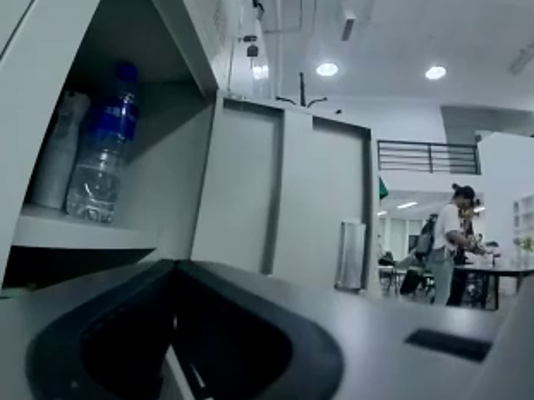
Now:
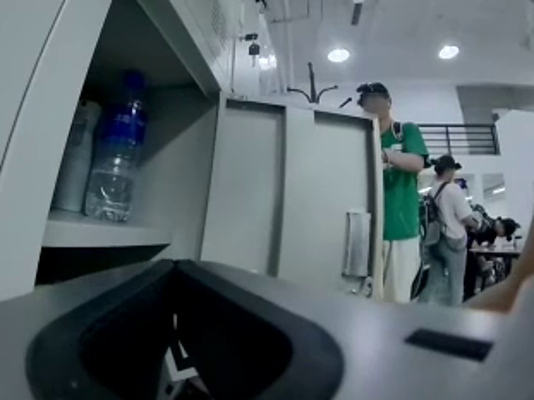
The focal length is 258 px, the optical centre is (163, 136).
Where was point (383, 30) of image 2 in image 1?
[373, 47]
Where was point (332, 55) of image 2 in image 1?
[321, 69]
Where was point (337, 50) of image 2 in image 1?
[326, 64]
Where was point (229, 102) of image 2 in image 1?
[226, 101]
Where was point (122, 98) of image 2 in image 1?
[113, 91]
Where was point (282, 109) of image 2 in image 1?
[280, 112]
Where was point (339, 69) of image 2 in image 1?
[327, 83]
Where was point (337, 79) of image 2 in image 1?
[326, 92]
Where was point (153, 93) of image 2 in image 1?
[146, 88]
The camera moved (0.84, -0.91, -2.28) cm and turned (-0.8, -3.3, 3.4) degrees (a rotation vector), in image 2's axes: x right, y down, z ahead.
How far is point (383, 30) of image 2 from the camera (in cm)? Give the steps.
Same point in image 1: (373, 47)
Lens distortion: too large to triangulate
Depth by eye ≈ 403.7 cm
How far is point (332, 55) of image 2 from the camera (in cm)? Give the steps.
Same point in image 1: (321, 69)
Lens distortion: too large to triangulate
Depth by eye ≈ 512.5 cm
